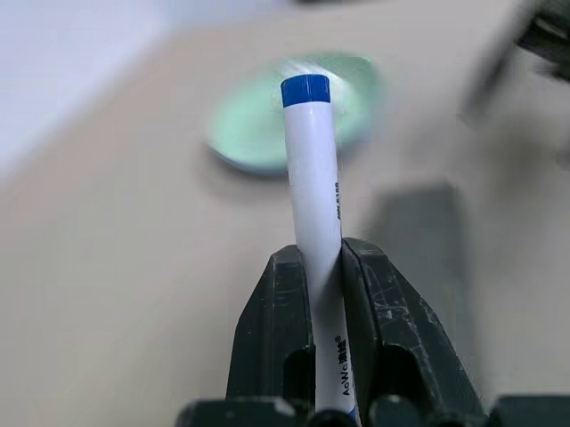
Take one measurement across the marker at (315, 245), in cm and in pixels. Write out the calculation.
Real size ≈ 1.2 cm
Endpoints: (297, 247), (341, 243)
Apparent size = √((341 − 297)² + (247 − 243)²) = 44 px
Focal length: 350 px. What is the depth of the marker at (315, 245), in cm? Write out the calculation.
Depth = focal length × real size ÷ apparent size = 350 × 1.2 ÷ 44 = 9.5 cm
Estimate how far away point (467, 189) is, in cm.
26.0
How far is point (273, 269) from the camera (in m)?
0.080
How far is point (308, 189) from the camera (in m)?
0.095
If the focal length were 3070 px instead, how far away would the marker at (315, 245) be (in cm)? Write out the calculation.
Depth = focal length × real size ÷ apparent size = 3070 × 1.2 ÷ 44 = 83.7 cm
